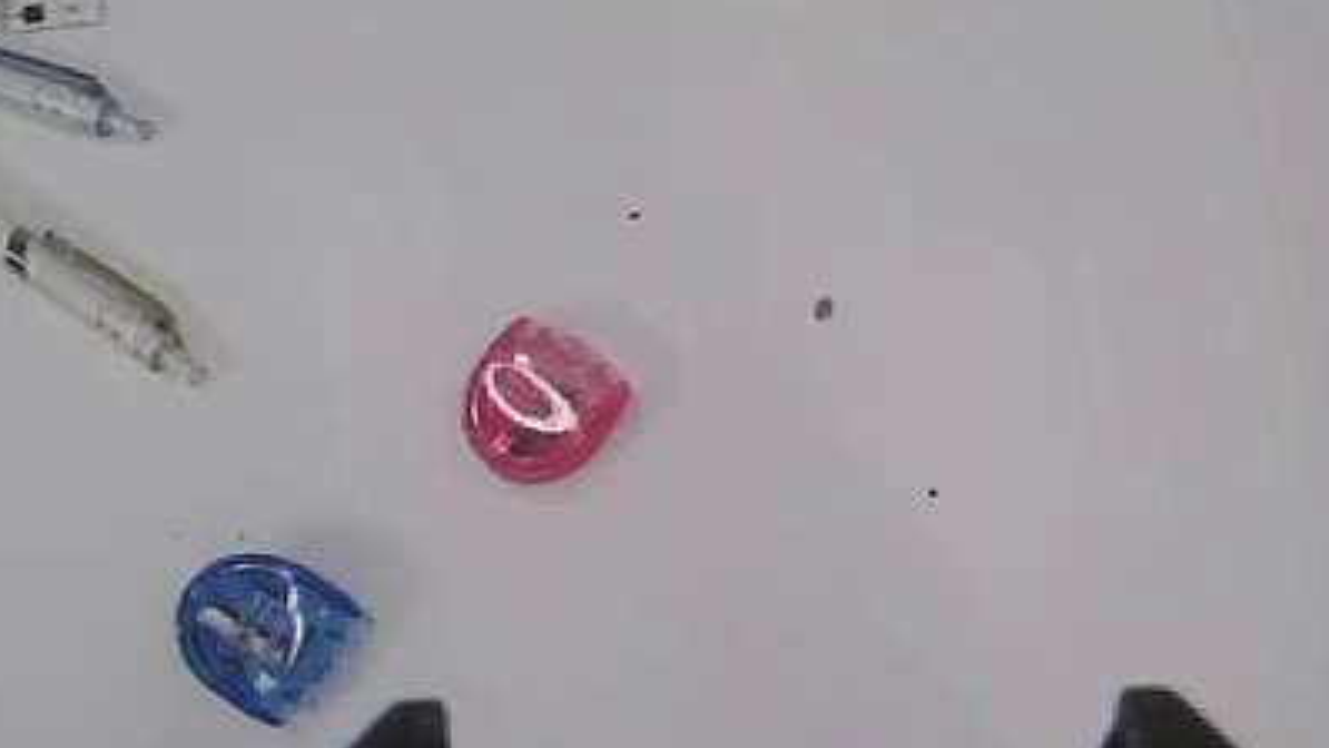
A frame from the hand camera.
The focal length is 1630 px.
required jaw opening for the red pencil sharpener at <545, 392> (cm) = 3.8
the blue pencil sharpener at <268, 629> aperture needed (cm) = 4.1
